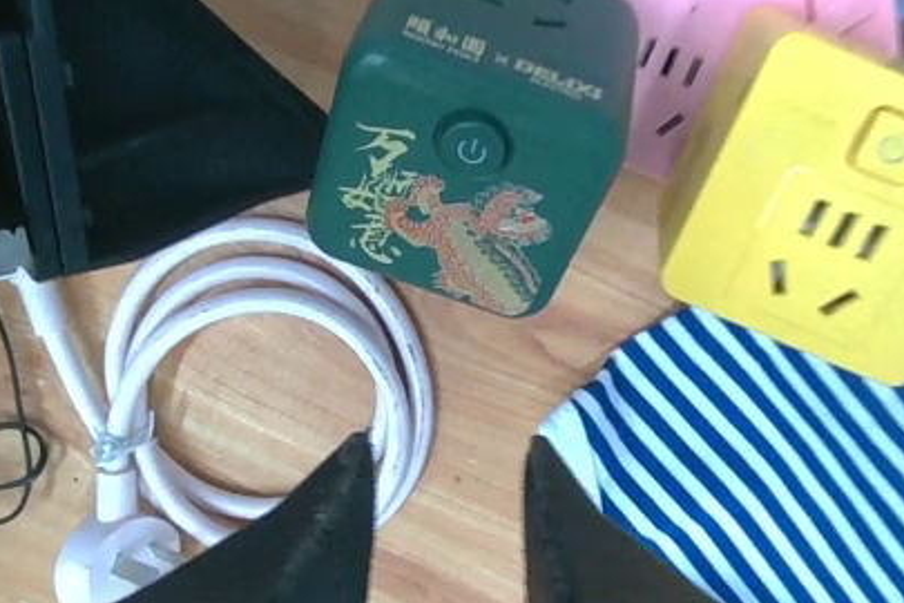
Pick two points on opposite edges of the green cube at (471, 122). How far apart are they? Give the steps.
True span ≈ 5.5 cm
Opposite edges: (339, 74), (614, 174)
Apparent span = √((614 − 339)² + (174 − 74)²) = 293 px
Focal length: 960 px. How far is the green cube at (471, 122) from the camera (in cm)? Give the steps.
Distance from the camera = focal length × true span / apparent span = 960 × 5.5 / 293 = 18.0 cm
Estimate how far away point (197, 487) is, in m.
0.299
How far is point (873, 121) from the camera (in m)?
0.183
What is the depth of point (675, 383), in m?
0.287
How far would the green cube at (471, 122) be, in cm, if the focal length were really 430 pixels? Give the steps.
Distance from the camera = focal length × true span / apparent span = 430 × 5.5 / 293 = 8.1 cm
